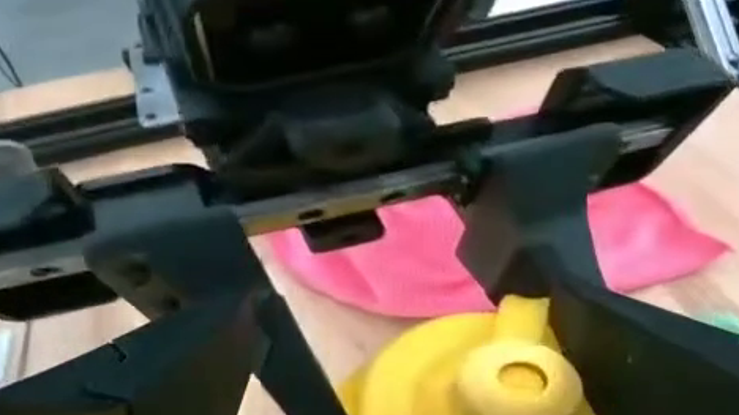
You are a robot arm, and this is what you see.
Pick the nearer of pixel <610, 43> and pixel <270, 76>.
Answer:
Pixel <270, 76>.
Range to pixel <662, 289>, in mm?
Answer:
286 mm.
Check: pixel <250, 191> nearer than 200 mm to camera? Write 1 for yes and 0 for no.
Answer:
1
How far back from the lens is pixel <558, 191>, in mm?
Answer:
121 mm.
